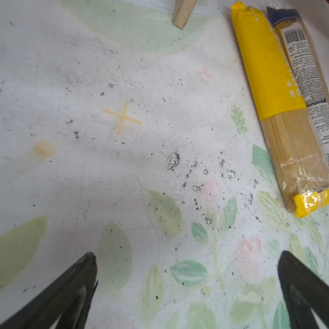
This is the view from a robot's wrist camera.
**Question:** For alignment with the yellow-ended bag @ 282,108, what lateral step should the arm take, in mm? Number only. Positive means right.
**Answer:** 120

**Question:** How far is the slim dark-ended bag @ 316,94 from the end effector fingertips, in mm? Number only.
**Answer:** 299

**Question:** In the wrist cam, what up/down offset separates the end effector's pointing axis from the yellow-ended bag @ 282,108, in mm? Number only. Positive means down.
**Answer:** -37

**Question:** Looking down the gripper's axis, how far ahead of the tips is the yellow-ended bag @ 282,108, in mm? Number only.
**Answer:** 169

